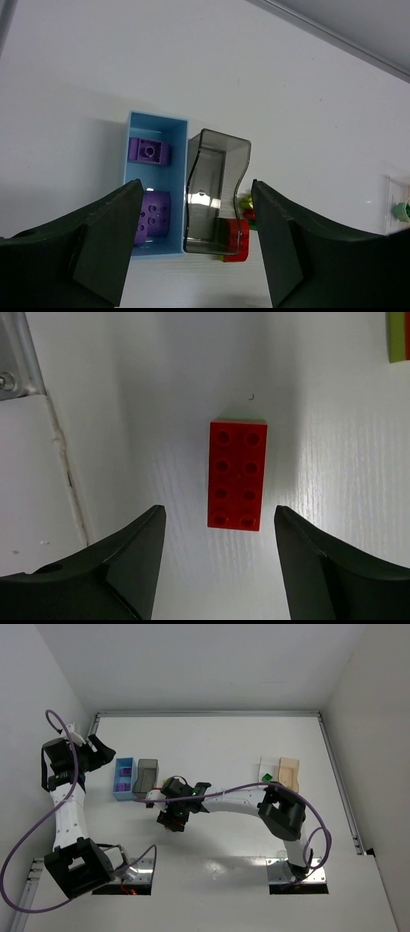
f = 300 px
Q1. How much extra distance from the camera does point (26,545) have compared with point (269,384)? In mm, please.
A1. 55 mm

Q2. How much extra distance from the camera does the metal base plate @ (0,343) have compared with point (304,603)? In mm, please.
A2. 96 mm

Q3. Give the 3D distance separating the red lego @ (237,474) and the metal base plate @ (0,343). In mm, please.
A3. 168 mm

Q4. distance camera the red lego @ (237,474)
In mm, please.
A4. 168 mm

